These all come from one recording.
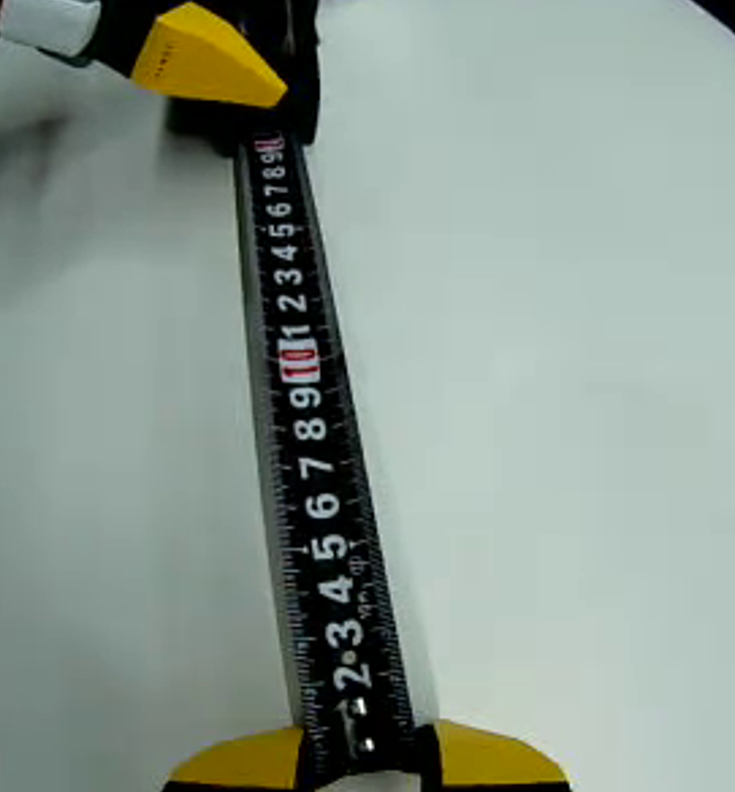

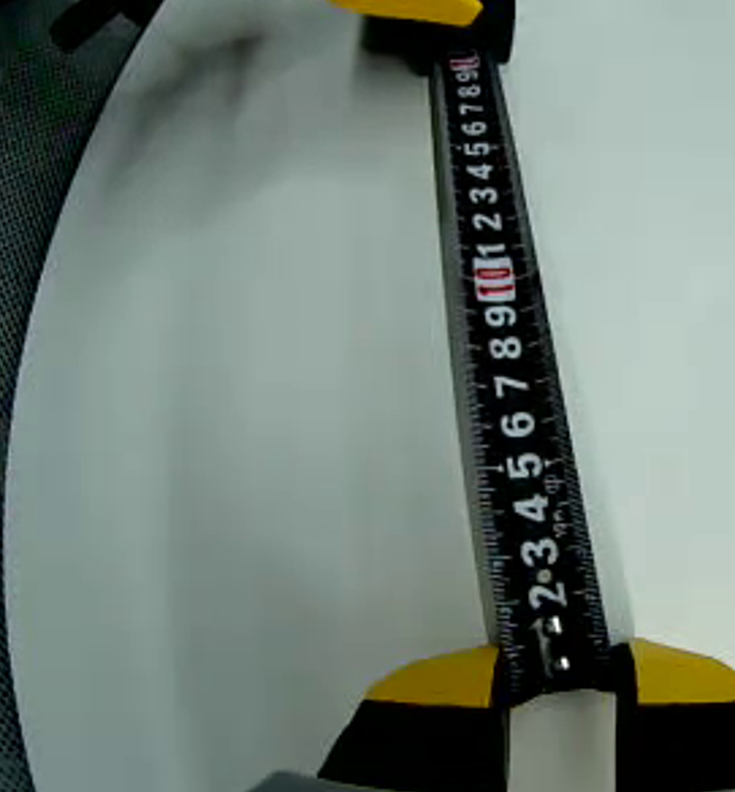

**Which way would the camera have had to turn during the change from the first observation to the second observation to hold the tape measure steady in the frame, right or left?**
right

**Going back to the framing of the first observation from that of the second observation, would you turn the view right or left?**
right

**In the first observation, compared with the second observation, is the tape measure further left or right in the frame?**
left

